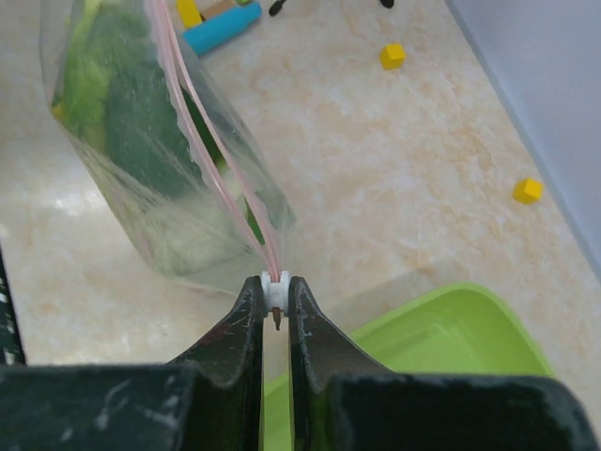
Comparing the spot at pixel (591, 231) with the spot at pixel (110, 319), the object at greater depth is the spot at pixel (591, 231).
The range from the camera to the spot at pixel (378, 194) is 54.1 centimetres.
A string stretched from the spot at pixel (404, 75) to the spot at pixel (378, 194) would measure 20.2 centimetres.
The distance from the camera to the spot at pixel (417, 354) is 48.6 centimetres.
